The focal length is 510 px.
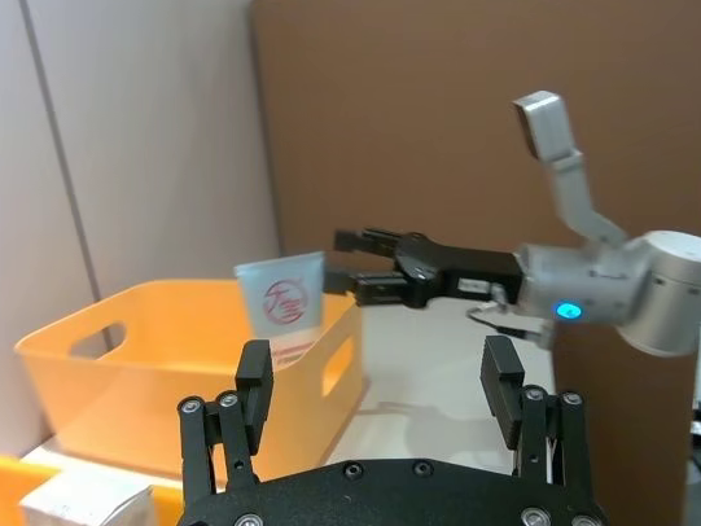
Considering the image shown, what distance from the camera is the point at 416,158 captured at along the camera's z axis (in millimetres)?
848

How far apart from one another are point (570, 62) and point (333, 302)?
49.4 cm

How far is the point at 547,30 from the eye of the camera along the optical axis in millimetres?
713

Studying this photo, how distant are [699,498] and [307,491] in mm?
1562

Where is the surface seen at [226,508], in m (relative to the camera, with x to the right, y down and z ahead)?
(-0.029, 0.057, 0.119)

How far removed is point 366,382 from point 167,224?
0.355 metres

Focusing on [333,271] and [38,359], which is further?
[38,359]

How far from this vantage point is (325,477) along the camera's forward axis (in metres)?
0.126

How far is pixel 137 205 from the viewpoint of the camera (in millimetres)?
658

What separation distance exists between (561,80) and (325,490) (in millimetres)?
751

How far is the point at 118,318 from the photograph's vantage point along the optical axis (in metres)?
0.593

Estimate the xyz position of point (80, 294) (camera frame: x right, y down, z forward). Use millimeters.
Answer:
(-303, 36, 575)

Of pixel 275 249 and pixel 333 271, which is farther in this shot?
pixel 275 249

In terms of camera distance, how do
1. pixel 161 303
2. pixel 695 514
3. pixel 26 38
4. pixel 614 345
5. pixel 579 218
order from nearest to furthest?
1. pixel 579 218
2. pixel 26 38
3. pixel 161 303
4. pixel 614 345
5. pixel 695 514

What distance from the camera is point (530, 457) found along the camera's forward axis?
0.467ft

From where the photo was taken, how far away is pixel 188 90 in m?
0.743

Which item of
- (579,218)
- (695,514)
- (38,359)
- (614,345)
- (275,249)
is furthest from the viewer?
(695,514)

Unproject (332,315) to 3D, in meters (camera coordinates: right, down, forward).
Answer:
(-0.020, 0.057, 0.562)

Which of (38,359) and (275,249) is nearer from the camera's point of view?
(38,359)

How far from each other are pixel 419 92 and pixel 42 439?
68.4 cm

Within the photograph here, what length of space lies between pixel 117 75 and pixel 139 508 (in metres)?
0.523

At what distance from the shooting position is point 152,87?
67.6cm

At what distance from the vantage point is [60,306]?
21.65 inches
